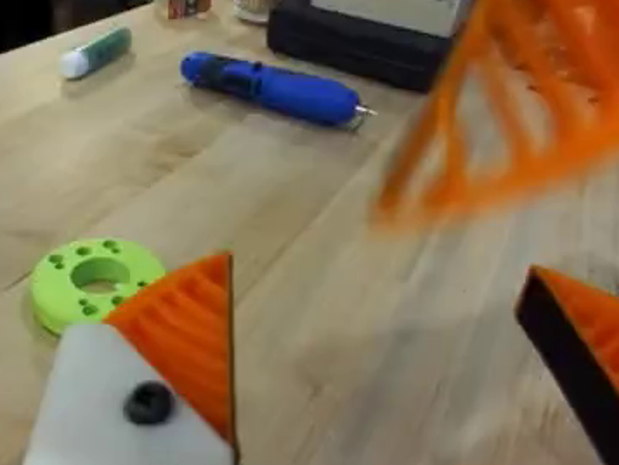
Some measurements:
To grasp the screwdriver near (309, 98), the gripper must open about 4.3 centimeters.
Seen from the camera, the screw near (151, 401) lies at a depth of 12.5 centimeters.
End to end, the screwdriver near (309, 98) spans about 22.4 centimeters.
The distance from the screwdriver near (309, 98) to the screw near (151, 401) is 57.5 centimeters.
